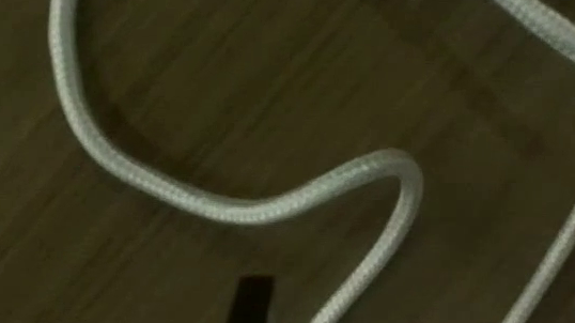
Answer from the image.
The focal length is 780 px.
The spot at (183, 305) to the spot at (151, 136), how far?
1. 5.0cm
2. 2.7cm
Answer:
1.
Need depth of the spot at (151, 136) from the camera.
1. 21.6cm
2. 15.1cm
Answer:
1.
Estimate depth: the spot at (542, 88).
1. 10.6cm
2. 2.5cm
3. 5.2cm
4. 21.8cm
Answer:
4.
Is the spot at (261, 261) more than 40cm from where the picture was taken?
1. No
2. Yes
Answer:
1.
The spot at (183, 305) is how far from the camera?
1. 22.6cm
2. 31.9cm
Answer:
1.
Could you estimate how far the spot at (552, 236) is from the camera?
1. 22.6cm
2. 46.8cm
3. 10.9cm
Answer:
1.
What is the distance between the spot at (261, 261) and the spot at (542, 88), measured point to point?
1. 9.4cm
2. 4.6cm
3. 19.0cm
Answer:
1.
